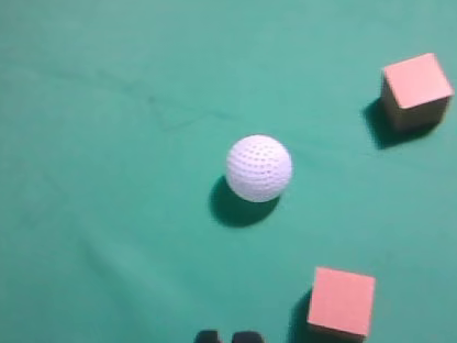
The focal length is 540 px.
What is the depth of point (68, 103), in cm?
39.8
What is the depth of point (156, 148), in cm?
37.2
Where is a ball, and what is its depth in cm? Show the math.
Position in the image: (258, 168)
Opposite edges: (259, 134), (259, 202)
Apparent size = 202 - 134 = 68 px
Actual size ≈ 4.1 cm
Depth = focal length * actual size / apparent size = 540 * 4.1 / 68 = 32.6 cm
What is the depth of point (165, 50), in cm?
40.3
